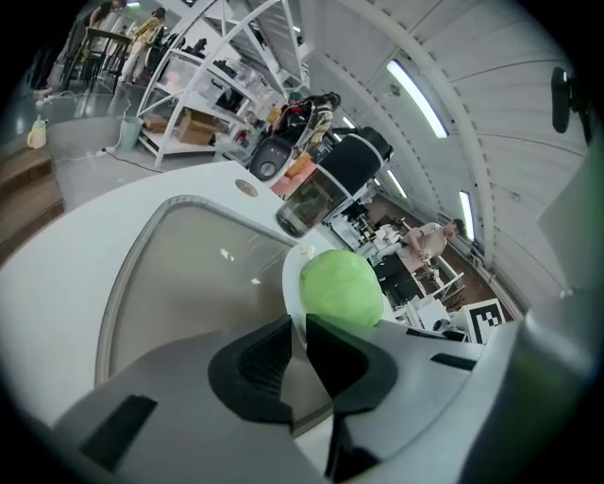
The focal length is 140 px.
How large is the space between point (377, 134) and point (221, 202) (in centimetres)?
28.0

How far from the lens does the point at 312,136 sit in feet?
3.79

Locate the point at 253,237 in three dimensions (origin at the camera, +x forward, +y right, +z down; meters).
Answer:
(0.212, -0.073, -0.007)

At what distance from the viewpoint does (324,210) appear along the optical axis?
0.27 m

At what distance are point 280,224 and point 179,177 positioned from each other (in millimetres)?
197

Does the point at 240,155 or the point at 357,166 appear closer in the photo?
the point at 357,166

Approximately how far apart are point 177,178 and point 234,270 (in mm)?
171

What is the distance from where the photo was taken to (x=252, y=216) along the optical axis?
246 millimetres

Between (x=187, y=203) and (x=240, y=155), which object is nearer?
(x=187, y=203)

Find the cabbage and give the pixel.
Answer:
(342, 288)

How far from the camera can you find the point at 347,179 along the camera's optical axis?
0.739 feet

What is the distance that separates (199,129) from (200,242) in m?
1.89

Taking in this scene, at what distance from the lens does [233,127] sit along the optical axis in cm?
217.5

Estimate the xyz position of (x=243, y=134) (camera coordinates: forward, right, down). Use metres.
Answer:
(2.363, -1.143, -2.158)

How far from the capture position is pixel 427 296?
1.39 metres

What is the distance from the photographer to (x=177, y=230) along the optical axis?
12.8cm

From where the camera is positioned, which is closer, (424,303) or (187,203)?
(187,203)

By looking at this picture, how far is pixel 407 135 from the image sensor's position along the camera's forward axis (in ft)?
7.54
